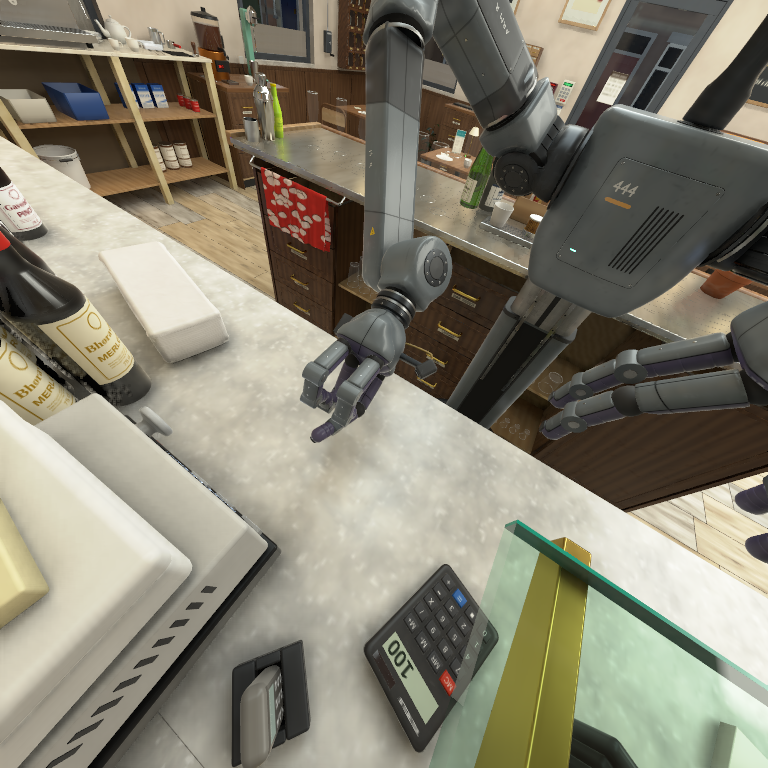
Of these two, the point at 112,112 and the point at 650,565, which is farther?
the point at 112,112

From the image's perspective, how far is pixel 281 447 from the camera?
0.463 meters

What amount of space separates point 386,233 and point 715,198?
0.527m

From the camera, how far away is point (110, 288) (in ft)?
2.032

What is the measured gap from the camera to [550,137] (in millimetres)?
522

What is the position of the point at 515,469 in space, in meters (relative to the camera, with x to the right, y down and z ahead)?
(0.239, 0.155, 0.508)

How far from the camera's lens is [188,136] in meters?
3.233

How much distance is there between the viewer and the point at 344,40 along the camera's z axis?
4039 mm

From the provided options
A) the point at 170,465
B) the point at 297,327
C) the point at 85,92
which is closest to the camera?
the point at 170,465

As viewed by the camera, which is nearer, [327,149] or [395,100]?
[395,100]

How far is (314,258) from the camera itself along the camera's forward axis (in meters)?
1.635

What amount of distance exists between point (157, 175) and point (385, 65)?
370.3 centimetres

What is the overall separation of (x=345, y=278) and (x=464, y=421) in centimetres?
146.0

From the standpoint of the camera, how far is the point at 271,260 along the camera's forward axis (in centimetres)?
186.9

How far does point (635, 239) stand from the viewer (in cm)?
51.7

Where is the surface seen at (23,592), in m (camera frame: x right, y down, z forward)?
(-0.173, 0.100, 0.134)

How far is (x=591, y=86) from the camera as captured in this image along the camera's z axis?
147.59 inches

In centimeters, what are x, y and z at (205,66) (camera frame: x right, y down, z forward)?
(-170.0, -302.3, 266.1)

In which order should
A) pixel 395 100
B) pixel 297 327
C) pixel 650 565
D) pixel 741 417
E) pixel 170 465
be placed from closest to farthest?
1. pixel 170 465
2. pixel 395 100
3. pixel 650 565
4. pixel 297 327
5. pixel 741 417

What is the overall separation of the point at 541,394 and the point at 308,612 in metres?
1.413

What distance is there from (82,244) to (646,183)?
121.1 centimetres

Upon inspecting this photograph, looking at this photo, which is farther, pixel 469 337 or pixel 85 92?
pixel 85 92

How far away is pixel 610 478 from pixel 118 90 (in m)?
4.852
